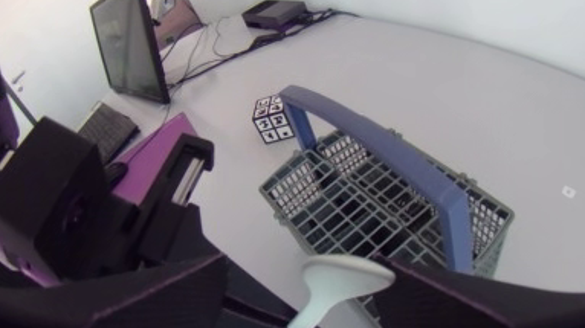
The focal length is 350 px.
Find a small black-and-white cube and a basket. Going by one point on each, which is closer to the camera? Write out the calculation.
Small black-and-white cube: at (272, 122), depth ≈ 59.9 cm
Basket: at (367, 199), depth ≈ 31.3 cm
Comparison: 31.3 < 59.9
Closer: basket
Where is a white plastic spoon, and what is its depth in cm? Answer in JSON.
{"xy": [364, 281], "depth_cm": 10.5}
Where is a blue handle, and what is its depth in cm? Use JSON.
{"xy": [306, 101], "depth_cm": 28.4}
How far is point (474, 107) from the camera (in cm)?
51.4
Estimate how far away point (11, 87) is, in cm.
184.4
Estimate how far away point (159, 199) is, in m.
0.158
